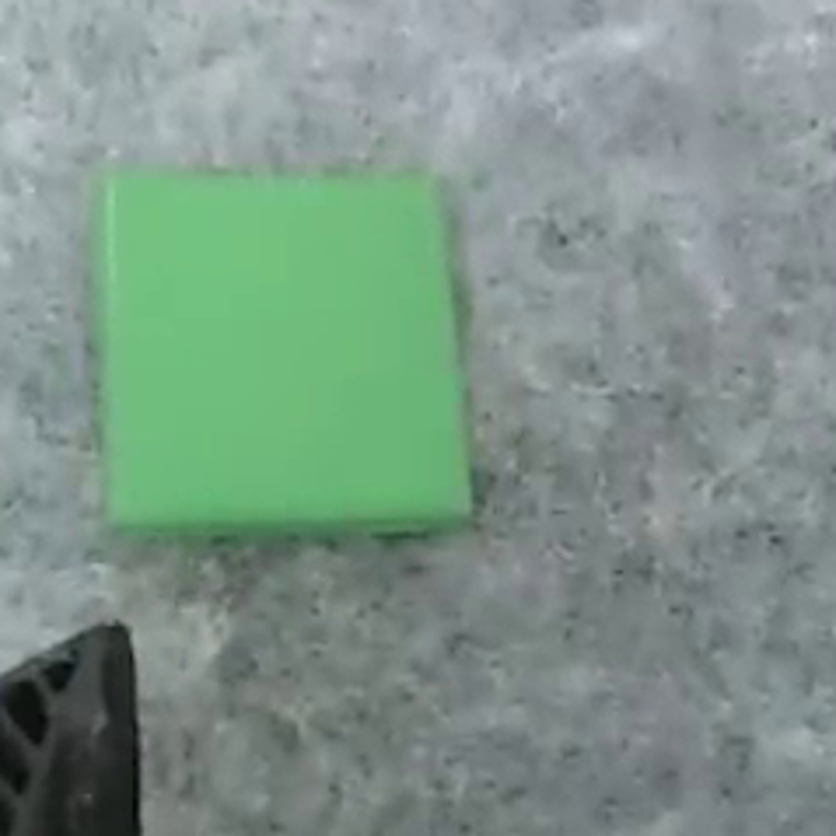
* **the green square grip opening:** 3.7 cm
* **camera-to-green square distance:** 15.8 cm
